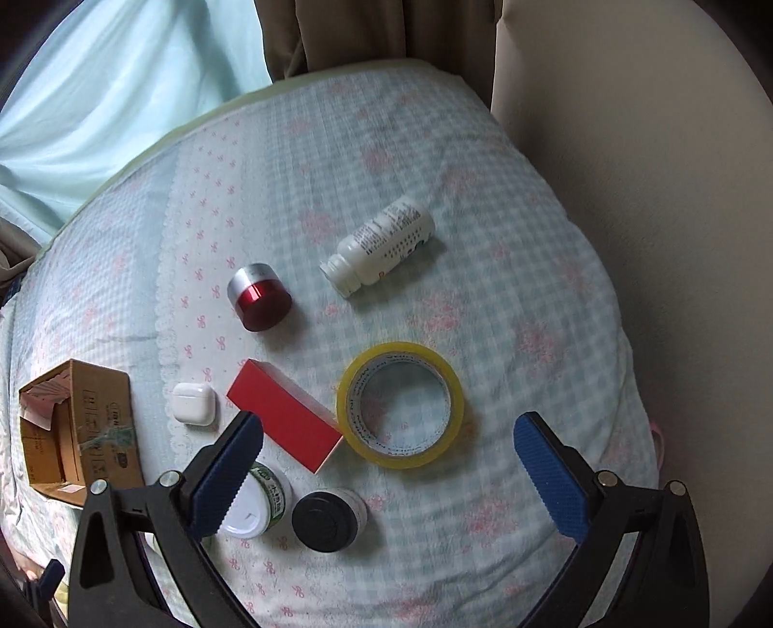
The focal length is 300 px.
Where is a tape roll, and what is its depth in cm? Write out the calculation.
Location: (393, 456)
Edge pixels: (336, 405), (463, 405)
Size in the image = 463 - 336 = 127 px
Real size: about 10.1 cm
Depth = focal length * real size / size in the image = 300 * 10.1 / 127 = 23.9 cm
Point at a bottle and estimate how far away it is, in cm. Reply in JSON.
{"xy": [387, 238], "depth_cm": 25.9}
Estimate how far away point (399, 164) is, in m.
0.327
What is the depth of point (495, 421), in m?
0.246
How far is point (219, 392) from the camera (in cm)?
27.9
